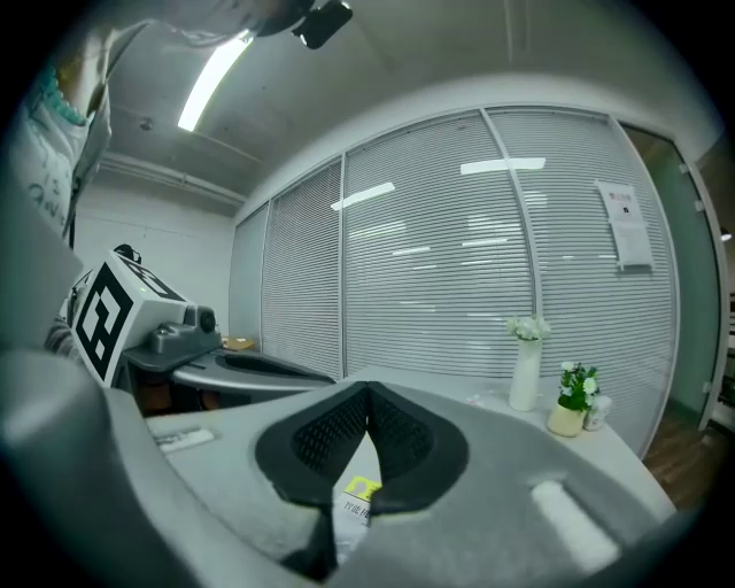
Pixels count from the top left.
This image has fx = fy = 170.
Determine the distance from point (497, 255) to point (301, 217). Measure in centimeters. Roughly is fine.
157 cm.
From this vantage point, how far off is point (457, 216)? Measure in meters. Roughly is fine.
0.85 m.
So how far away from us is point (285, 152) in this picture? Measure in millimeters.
1830 mm.
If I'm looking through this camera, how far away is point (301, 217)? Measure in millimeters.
1488 mm.
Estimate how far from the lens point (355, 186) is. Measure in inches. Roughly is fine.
47 in.
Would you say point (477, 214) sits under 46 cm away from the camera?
No.
